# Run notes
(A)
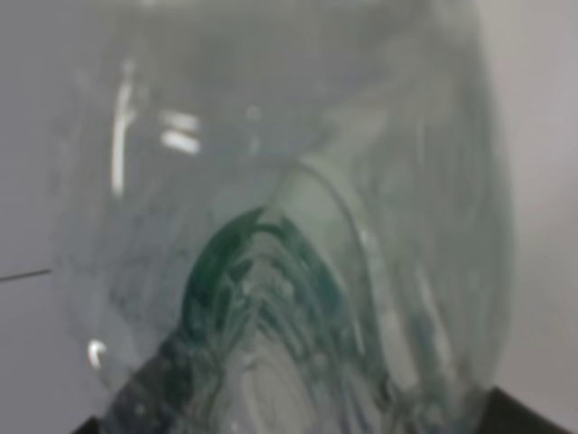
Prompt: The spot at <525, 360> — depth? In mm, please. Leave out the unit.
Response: 285

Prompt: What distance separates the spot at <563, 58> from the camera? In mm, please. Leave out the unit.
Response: 228

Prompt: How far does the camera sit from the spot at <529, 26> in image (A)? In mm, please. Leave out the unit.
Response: 244

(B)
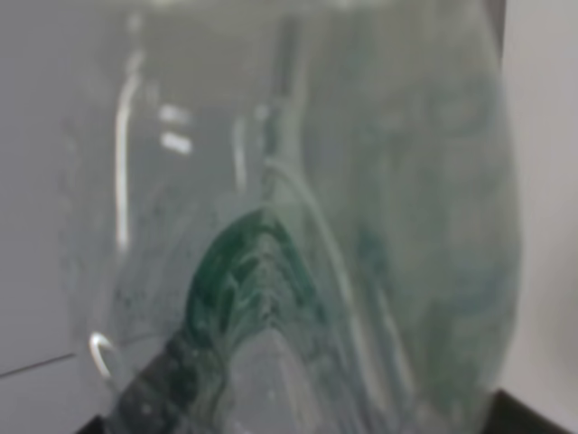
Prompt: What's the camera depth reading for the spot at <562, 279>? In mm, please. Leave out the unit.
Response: 322

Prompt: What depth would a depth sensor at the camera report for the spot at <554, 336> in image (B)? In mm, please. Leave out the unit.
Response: 337

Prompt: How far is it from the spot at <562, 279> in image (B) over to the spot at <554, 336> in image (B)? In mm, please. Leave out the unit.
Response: 39

